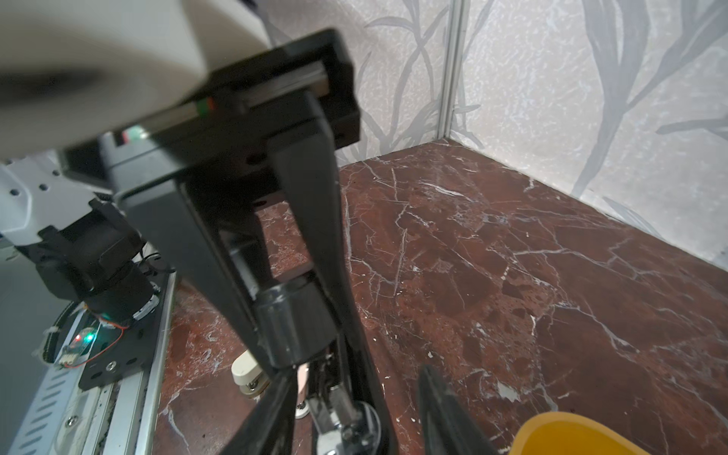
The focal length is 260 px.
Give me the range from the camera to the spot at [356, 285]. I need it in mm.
373 mm

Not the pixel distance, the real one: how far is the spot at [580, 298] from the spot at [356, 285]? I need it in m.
0.291 m

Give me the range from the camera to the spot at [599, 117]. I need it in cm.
45.5 cm

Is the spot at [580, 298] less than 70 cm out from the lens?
Yes

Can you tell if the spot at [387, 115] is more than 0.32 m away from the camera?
Yes

